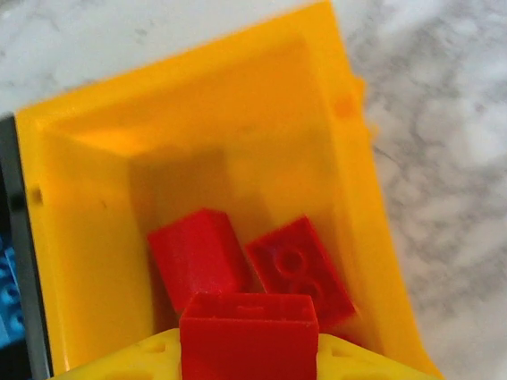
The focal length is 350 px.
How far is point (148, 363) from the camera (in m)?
0.073
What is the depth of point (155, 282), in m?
0.175
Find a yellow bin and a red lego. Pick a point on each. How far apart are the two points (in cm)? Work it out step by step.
Yellow bin: at (243, 125), depth ≈ 16.5 cm
Red lego: at (249, 344), depth ≈ 7.7 cm
Offset in the image plane ≈ 7.1 cm
Depth offset = 16.5 - 7.7 = 8.8 cm
Distance = √(offset in the image plane² + depth offset²) = √(7.1² + 8.8²) = 11.3 cm
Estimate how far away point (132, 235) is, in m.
0.169
